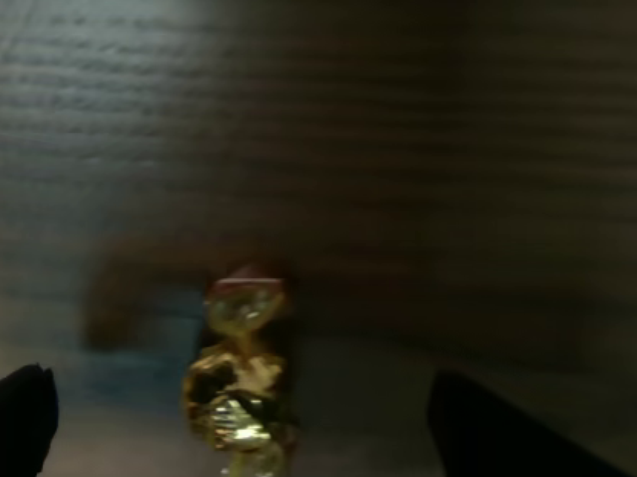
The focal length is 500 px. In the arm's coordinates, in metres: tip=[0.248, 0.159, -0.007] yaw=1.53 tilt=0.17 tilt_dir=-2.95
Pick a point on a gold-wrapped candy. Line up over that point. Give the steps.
Gold-wrapped candy: pixel (245, 381)
Where the gripper would land: (250, 371)
Offset right in the image ~ -0.001 m
Offset up in the image ~ 0.001 m
Image right, in the arm's axes = (cos(yaw), sin(yaw)) = (cos(1.53), sin(1.53)) = (0.041, 0.999)
Image up, in the arm's axes = (-sin(yaw), cos(yaw)) = (-0.999, 0.041)
Move = offset right * image right + offset up * image up = -0.001 * (0.041, 0.999) + 0.001 * (-0.999, 0.041) = (-0.001, -0.001) m
New position = tip + move = (0.248, 0.159) + (-0.001, -0.001) = (0.247, 0.158) m
Length of the move = sqrt((-0.001)**2 + (-0.001)**2) = 0.001 m
Lined up already (within 0.02 m)? 0.001 < 0.02, so yes
